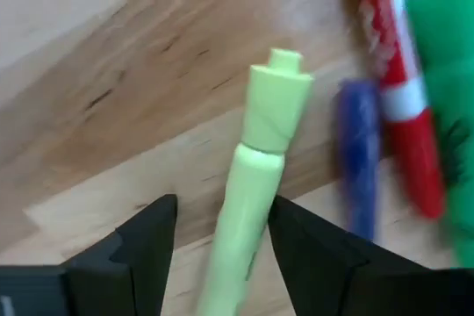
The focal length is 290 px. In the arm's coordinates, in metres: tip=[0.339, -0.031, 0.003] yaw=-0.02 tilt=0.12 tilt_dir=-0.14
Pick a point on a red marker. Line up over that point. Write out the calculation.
Red marker: pixel (408, 115)
Spot straight below the gripper: (225, 210)
Gap right in the picture ≈ 0.053 m
Gap up in the picture ≈ 0.038 m
Picture right, in the arm's axes = (cos(yaw), sin(yaw)) = (cos(-0.02), sin(-0.02)) = (1.000, -0.020)
Picture up, in the arm's axes = (-sin(yaw), cos(yaw)) = (0.020, 1.000)
Move = gap right × picture right + gap up × picture up = 0.053 × (1.000, -0.020) + 0.038 × (0.020, 1.000) = (0.054, 0.037) m
Target = tip + move = (0.339, -0.031) + (0.054, 0.037) = (0.393, 0.006) m
Distance to move = √(0.054² + 0.037²) = 0.065 m
Lined up to begin with (within 0.02 m)? 0.065 ≥ 0.02, so no
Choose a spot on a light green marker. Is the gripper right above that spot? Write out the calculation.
Light green marker: pixel (254, 176)
Spot straight below the gripper: (225, 210)
Gap right in the picture ≈ 0.007 m
Gap up in the picture ≈ 0.019 m
Picture right, in the arm's axes = (cos(yaw), sin(yaw)) = (cos(-0.02), sin(-0.02)) = (1.000, -0.020)
Picture up, in the arm's axes = (-sin(yaw), cos(yaw)) = (0.020, 1.000)
Move = gap right × picture right + gap up × picture up = 0.007 × (1.000, -0.020) + 0.019 × (0.020, 1.000) = (0.007, 0.019) m
Target = tip + move = (0.339, -0.031) + (0.007, 0.019) = (0.346, -0.012) m
Distance to move = √(0.007² + 0.019²) = 0.02025 m
Lined up (within 0.02 m)? 0.02025 ≥ 0.02, so no
